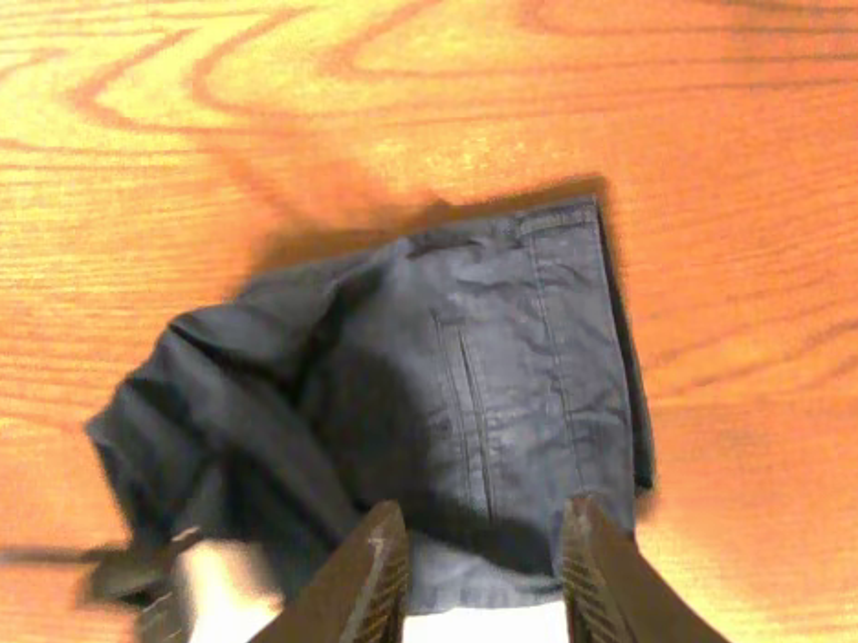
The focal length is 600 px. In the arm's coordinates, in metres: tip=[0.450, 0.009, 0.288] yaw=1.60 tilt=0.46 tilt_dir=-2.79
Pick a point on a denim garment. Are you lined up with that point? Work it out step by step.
Denim garment: pixel (486, 367)
Where the gripper would land: (552, 381)
Gap right in the picture ~ -0.043 m
Gap up in the picture ~ 0.008 m
Picture right, in the arm's axes = (cos(yaw), sin(yaw)) = (cos(1.60), sin(1.60)) = (-0.029, 1.000)
Picture up, in the arm's axes = (-sin(yaw), cos(yaw)) = (-1.000, -0.029)
Move = gap right * picture right + gap up * picture up = -0.043 * (-0.029, 1.000) + 0.008 * (-1.000, -0.029) = (-0.007, -0.043) m
Target = tip + move = (0.450, 0.009) + (-0.007, -0.043) = (0.443, -0.034) m
Distance to move = sqrt((-0.007)**2 + (-0.043)**2) = 0.044 m
Lined up (within 0.02 m)? 0.044 >= 0.02, so no
